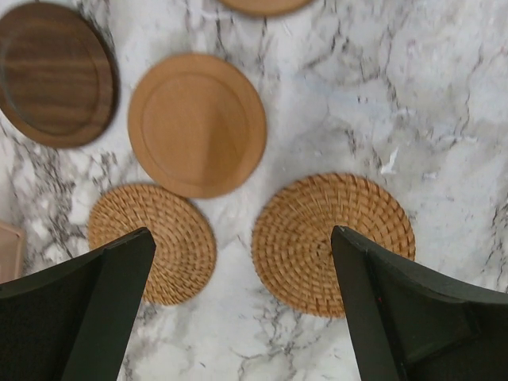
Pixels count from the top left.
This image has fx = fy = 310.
From this vantage point, how far off is the light brown coaster located at (x=198, y=121)? No need to be exact. 19 centimeters
Set the gripper width for the light brown coaster located at (x=198, y=121): how wide is it? No need to be exact. 9 centimeters
Calculate the distance from the light brown coaster located at (x=198, y=121) to the woven rattan coaster located at (x=184, y=262). No need to be exact. 10 centimeters
